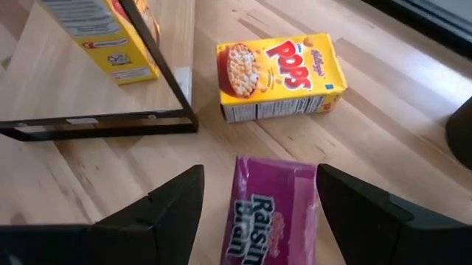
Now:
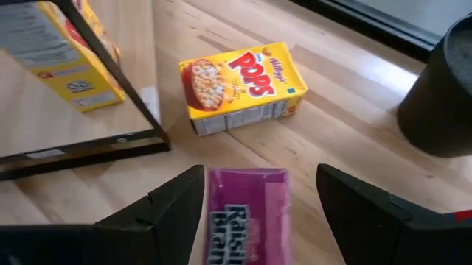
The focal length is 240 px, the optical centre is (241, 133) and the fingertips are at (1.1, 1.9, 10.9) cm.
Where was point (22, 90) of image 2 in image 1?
[68, 58]
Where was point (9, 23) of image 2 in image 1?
out of view
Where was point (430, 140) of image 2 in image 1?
out of view
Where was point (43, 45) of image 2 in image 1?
[89, 15]
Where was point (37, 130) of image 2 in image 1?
[77, 97]
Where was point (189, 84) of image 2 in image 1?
[223, 68]
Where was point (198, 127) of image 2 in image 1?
[228, 113]
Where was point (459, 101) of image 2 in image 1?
out of view
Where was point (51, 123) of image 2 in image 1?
[90, 92]
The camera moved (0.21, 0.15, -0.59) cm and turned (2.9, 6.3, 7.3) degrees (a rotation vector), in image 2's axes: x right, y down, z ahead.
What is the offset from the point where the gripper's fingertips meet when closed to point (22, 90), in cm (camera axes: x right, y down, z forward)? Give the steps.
In image 1: (68, 58)
Lens distortion: small
Without the rotation = (68, 58) rotated by (-2.9, -6.3, -7.3) degrees = (19, 91)
Disparity in x = 19 - 22 = -3 px, too small to triangulate
Depth ~ 23.7 cm
Right of the camera ~ -22.0 cm
Down from the camera ~ -4.3 cm
From the fingertips = (right, down, depth) - fingertips = (-22.0, -4.3, 23.7) - (1.1, 1.9, 10.9) = (-23.1, -6.2, 12.8) cm
Between the fingers? no
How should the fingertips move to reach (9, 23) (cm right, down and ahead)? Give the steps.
In image 1: out of view, so can't triangulate
Depth ~ 13.8 cm
Right of the camera ~ -13.5 cm
Down from the camera ~ -6.4 cm
From the fingertips = (right, down, depth) - fingertips = (-13.5, -6.4, 13.8) - (1.1, 1.9, 10.9) = (-14.6, -8.3, 2.9) cm
Between the fingers? no
